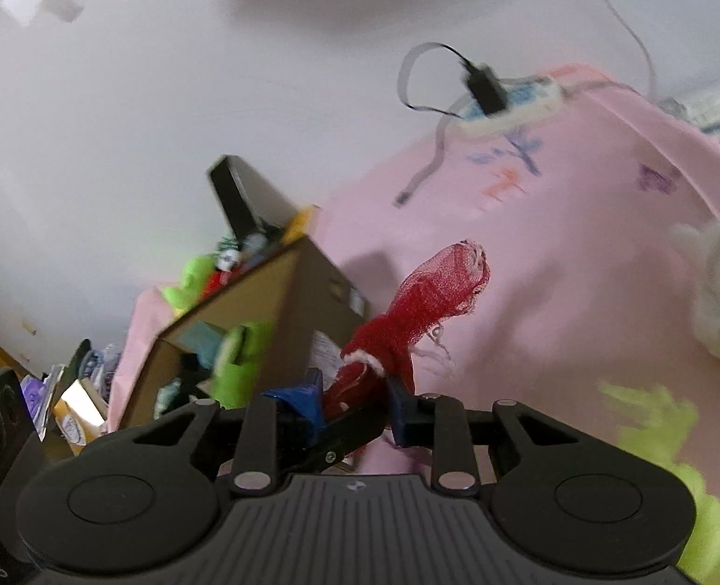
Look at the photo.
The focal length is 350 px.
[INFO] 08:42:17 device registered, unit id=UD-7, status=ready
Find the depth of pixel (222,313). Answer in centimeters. 42.5
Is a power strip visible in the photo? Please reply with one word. Yes
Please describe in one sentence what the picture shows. A black gripper holds a red, mesh-like item above a pink cloth, with an open box containing green and other coloured items to the left and a plugged-in adapter in the background.
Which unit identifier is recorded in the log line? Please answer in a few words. Unit UD-7
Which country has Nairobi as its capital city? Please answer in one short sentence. Nairobi is the capital city of Kenya.
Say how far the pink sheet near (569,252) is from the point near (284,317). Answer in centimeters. 24.0
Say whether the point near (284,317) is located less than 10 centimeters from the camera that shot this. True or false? false
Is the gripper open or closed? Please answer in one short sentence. The gripper is closed around a red, mesh-like item.
